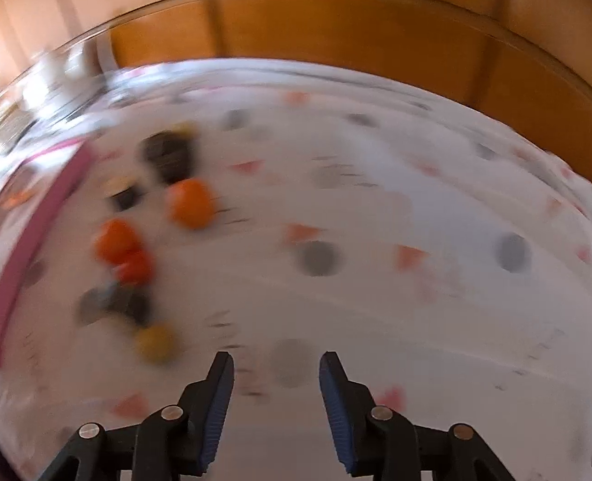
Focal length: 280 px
Q: Can you tell how far the spot at (151,288) is from the camera?
A. 9 centimetres
B. 41 centimetres
C. 19 centimetres
D. 4 centimetres
A: C. 19 centimetres
Q: Can you tell how far the spot at (272,312) is from the camera?
A. 35 centimetres
B. 67 centimetres
C. 128 centimetres
D. 18 centimetres
A: D. 18 centimetres
Q: Can you tell how far the spot at (97,211) is from the camera?
A. 222 centimetres
B. 50 centimetres
C. 24 centimetres
D. 106 centimetres
A: C. 24 centimetres
Q: Can you tell how far the spot at (146,433) is from the camera?
A. 2 centimetres
B. 5 centimetres
C. 3 centimetres
A: B. 5 centimetres
Q: Can you tell how far the spot at (423,226) is from the camera?
A. 15 centimetres
B. 33 centimetres
C. 22 centimetres
D. 10 centimetres
A: C. 22 centimetres
Q: Can you tell how far the spot at (105,82) is from the camera?
A. 23 centimetres
B. 44 centimetres
A: B. 44 centimetres
